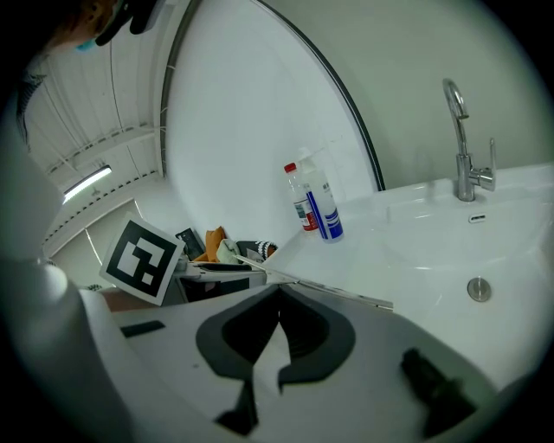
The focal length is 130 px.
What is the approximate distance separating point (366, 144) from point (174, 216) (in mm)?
3990

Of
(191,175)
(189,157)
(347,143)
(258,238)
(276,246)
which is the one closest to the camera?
(347,143)

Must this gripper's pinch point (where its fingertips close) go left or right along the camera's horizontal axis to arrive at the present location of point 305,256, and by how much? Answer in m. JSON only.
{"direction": "right", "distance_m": 0.080}

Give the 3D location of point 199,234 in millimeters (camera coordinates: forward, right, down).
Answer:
(2907, -1943, 336)

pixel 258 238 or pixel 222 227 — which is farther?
pixel 222 227

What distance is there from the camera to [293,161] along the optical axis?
50.0cm

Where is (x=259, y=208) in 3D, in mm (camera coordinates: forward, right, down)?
(804, -122, -82)

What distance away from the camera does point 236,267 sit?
21.0cm

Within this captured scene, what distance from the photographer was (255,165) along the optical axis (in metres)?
0.65

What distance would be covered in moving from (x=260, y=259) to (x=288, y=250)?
507 millimetres

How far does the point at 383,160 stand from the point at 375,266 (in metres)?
0.47

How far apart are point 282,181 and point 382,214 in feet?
1.38

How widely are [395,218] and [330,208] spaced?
187 millimetres

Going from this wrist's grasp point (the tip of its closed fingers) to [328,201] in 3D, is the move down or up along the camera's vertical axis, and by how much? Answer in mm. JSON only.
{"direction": "up", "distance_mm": 100}

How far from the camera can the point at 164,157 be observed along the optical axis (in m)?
2.25

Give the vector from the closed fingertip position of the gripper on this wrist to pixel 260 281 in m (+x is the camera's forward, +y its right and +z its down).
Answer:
(0.073, -0.020, 0.036)

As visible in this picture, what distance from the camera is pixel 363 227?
1.061 ft

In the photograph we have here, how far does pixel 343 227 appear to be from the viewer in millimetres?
370

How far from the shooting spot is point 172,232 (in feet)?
9.40

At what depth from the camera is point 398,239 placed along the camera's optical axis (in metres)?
0.23

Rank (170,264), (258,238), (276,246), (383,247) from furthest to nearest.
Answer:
(258,238) > (276,246) > (383,247) > (170,264)

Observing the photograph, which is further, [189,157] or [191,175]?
[191,175]

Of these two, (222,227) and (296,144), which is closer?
(296,144)

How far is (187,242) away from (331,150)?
11.075 ft

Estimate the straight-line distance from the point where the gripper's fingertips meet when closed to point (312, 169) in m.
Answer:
0.26

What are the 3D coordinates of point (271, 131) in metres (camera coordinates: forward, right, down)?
(0.492, -0.032, -0.385)

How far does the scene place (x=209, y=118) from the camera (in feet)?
2.33
